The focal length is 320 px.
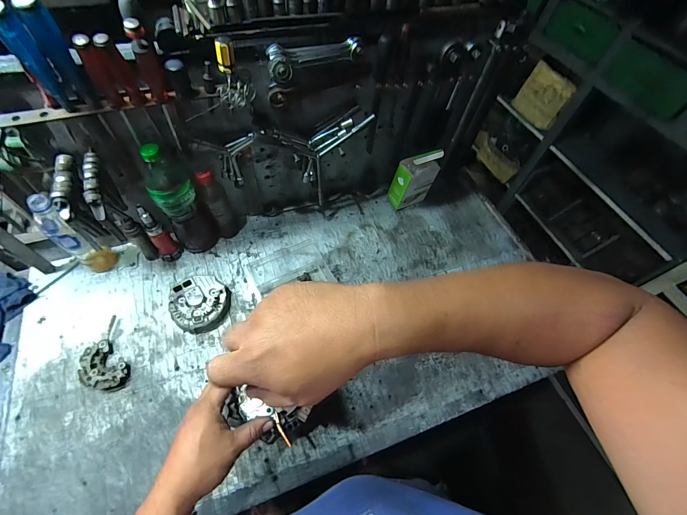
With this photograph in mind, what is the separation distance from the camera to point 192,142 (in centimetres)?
54.7

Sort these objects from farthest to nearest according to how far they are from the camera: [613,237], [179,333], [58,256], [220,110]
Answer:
[613,237] → [58,256] → [179,333] → [220,110]

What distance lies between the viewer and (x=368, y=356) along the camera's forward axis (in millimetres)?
240

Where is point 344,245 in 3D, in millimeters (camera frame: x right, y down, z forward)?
(2, -30, 776)

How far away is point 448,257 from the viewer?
0.783 m

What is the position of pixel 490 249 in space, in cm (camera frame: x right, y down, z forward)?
(36.7, -2.0, 80.5)

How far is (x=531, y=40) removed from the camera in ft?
4.251

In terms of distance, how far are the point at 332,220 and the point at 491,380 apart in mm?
497

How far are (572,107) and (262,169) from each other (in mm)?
1238

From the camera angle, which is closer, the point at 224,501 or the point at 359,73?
the point at 224,501

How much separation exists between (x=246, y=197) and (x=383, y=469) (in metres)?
1.241

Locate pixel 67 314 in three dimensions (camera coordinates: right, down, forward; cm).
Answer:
(-56.1, 11.7, 64.4)

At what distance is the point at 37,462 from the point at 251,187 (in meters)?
0.607

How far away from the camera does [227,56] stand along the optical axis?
0.446 m

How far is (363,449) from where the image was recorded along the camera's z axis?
554mm

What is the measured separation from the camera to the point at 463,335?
256mm

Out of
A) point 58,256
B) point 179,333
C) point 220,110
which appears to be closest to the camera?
point 220,110

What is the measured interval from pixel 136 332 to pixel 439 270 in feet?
2.176

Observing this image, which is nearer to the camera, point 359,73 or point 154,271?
point 359,73

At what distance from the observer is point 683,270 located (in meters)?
0.880

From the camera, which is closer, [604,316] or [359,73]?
[604,316]

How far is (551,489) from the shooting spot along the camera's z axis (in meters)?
1.214

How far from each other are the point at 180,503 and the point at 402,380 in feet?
1.305
